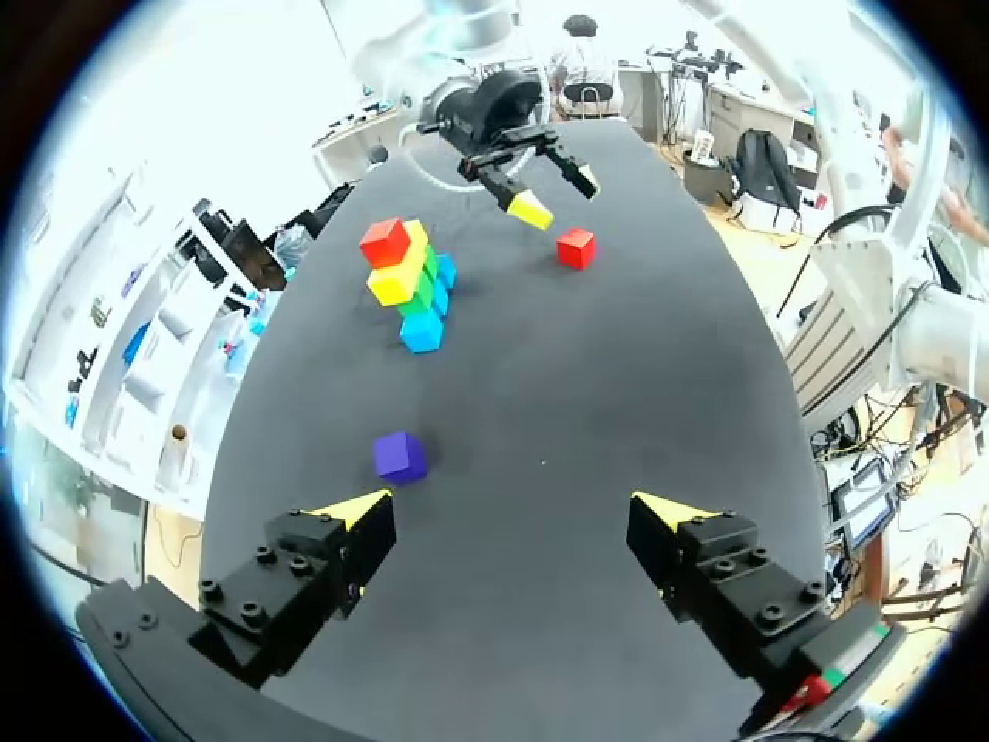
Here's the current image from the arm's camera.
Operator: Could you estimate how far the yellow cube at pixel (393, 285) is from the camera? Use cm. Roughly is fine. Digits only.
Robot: 25
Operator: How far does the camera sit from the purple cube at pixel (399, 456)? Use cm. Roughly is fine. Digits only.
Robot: 23
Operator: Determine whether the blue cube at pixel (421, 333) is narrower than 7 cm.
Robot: Yes.
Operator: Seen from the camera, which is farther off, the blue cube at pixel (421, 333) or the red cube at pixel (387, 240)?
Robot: blue cube
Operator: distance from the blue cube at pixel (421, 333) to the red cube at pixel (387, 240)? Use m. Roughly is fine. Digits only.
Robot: 0.09
